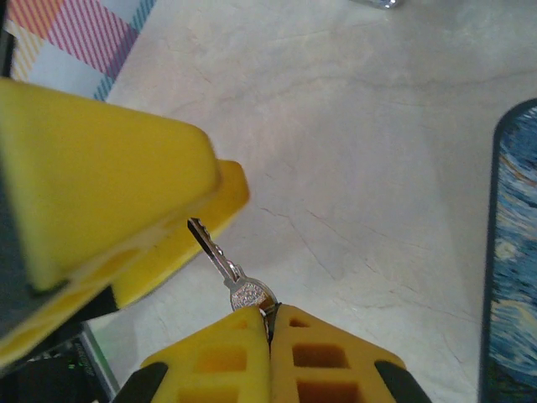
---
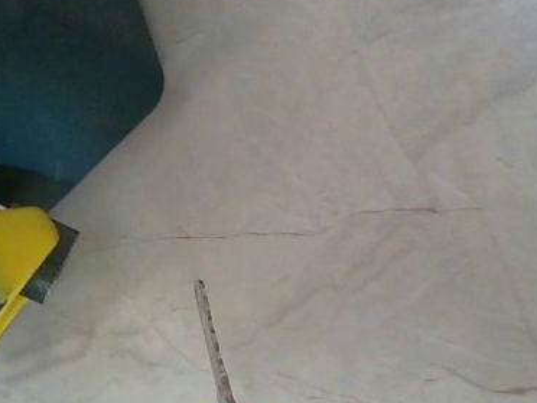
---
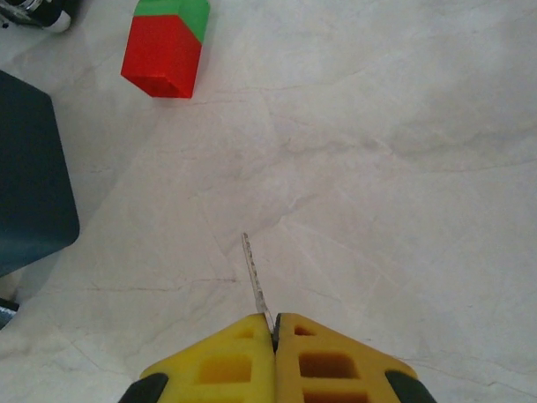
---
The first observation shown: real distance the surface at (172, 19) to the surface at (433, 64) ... 0.34 m
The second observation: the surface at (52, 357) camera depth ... 0.26 m
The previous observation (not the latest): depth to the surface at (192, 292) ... 0.22 m
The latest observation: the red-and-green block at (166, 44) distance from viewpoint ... 0.20 m
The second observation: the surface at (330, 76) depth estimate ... 0.19 m
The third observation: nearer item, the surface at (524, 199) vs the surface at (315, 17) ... the surface at (524, 199)
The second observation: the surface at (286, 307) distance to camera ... 0.19 m
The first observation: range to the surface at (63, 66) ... 0.49 m
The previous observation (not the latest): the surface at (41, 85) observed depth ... 0.19 m
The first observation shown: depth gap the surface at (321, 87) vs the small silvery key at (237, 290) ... 0.17 m
